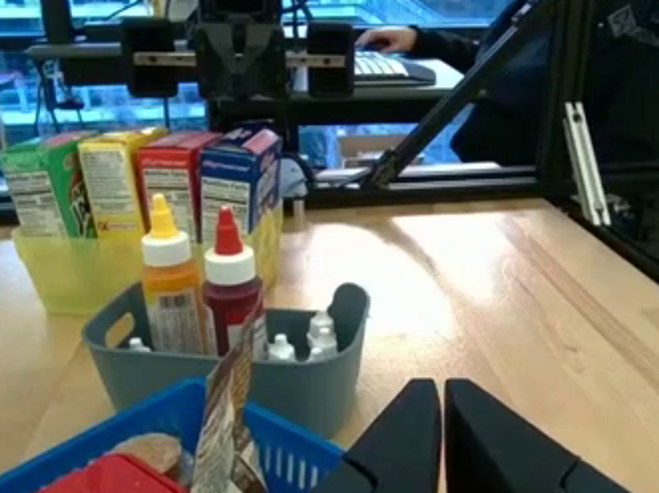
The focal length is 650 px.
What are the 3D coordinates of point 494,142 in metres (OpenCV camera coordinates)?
(0.228, -0.142, 0.883)

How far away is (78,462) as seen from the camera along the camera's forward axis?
27.3cm

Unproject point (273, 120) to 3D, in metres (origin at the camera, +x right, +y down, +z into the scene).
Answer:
(-0.056, -0.128, 0.677)

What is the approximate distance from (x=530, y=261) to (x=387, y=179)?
234mm

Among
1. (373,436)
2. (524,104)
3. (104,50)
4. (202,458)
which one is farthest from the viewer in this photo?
(104,50)

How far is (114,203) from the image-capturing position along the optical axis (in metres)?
0.520

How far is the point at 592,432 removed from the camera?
13.94 inches

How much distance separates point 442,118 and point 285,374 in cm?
49.0

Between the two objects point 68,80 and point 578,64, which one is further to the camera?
point 68,80

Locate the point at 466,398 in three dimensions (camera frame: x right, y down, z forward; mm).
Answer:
(21, 23, 93)

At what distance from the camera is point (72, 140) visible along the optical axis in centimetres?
52.1

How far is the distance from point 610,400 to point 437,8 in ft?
10.727

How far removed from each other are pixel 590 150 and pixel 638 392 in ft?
1.277

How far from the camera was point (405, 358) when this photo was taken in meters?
0.439

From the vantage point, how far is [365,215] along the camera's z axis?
0.739 metres

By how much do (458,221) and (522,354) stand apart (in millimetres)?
289

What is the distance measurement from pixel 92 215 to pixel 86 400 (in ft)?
0.570

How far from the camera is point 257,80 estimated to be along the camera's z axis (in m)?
0.514

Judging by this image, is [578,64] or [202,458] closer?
[202,458]

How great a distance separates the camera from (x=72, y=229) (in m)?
0.513

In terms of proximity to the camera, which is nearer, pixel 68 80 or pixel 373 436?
pixel 373 436

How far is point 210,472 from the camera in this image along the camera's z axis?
220mm

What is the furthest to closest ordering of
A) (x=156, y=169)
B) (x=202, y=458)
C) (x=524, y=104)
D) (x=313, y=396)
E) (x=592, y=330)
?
(x=524, y=104) > (x=156, y=169) > (x=592, y=330) > (x=313, y=396) > (x=202, y=458)
